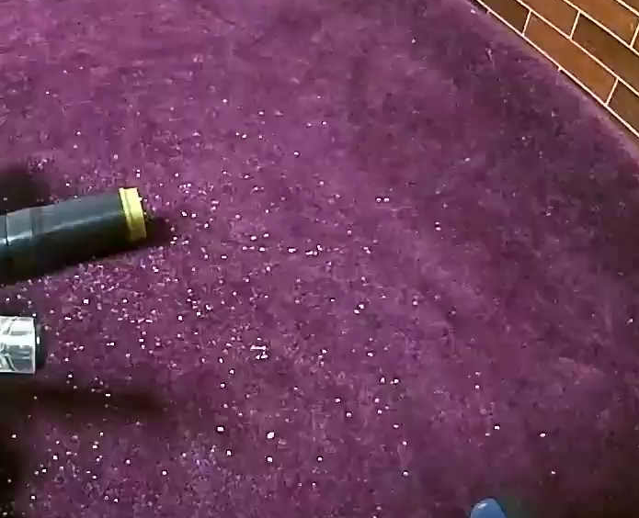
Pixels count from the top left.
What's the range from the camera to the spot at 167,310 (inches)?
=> 5.3 in or so.
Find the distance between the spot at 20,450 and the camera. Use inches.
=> The camera is 4.1 in from the spot at 20,450.
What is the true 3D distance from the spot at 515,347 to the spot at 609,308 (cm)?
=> It comes to 2.8 cm.
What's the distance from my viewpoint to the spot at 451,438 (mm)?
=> It's about 122 mm away.
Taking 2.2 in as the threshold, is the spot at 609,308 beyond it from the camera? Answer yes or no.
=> yes
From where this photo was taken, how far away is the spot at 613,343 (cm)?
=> About 13.0 cm.
